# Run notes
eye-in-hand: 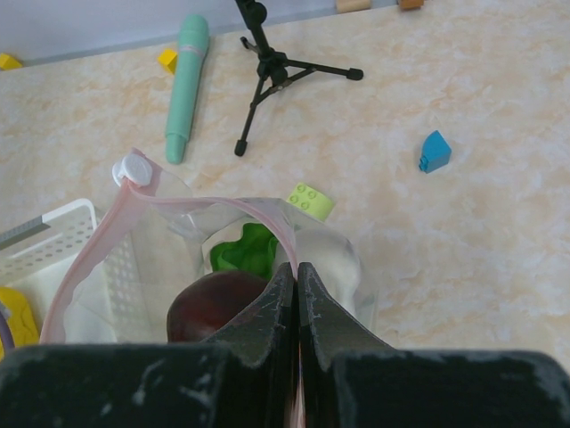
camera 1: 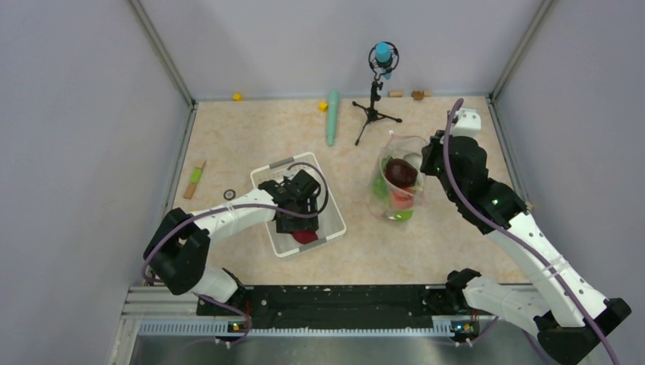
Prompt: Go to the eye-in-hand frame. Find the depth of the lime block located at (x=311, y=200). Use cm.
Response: I'd say 45.6cm.

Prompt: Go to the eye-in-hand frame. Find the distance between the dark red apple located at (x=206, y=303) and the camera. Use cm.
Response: 20.0cm or so.

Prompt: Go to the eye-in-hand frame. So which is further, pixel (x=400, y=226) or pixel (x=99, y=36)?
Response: Pixel (x=99, y=36), by depth.

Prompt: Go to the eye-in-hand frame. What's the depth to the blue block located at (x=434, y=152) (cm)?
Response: That's 42.5cm.

